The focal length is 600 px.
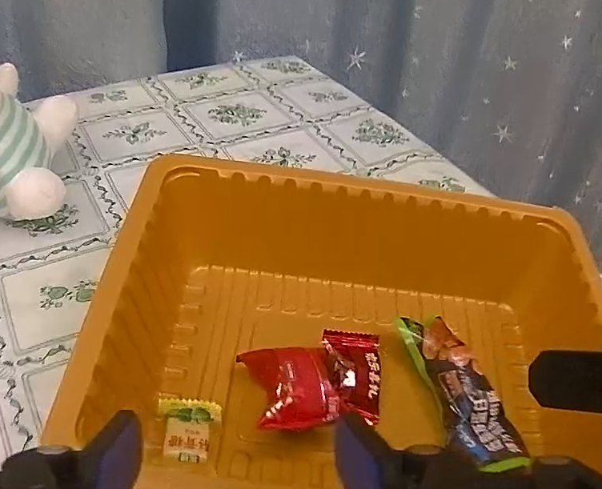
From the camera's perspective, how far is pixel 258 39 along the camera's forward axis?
27.07 inches

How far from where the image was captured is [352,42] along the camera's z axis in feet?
2.486

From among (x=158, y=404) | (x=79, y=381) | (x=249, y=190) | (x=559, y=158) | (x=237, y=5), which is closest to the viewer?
(x=79, y=381)

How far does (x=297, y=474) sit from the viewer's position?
27.3 centimetres

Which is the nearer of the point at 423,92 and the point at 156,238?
the point at 156,238

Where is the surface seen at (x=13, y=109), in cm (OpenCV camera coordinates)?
(-19.7, -9.7, 37.3)

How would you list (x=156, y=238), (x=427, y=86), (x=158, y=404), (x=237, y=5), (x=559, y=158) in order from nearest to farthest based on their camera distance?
1. (x=158, y=404)
2. (x=156, y=238)
3. (x=237, y=5)
4. (x=427, y=86)
5. (x=559, y=158)

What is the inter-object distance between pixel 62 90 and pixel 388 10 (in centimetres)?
42.7

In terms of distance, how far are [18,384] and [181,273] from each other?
0.385 ft

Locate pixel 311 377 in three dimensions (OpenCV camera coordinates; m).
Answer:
(0.006, 0.063, 0.280)

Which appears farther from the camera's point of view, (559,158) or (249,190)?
(559,158)

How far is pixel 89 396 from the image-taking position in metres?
0.225

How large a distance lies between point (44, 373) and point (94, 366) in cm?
8.7

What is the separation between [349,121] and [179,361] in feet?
1.030

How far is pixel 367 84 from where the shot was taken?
0.812 meters

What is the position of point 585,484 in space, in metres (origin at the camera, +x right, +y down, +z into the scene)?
(0.046, 0.037, 0.082)

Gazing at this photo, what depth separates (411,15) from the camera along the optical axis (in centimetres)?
74.2

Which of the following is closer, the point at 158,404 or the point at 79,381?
the point at 79,381

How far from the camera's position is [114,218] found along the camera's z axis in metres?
0.407

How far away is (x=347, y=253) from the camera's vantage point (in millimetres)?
368

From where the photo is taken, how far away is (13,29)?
580 mm

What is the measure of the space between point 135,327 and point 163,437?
0.056 meters

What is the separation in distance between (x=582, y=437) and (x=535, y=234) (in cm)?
13.3
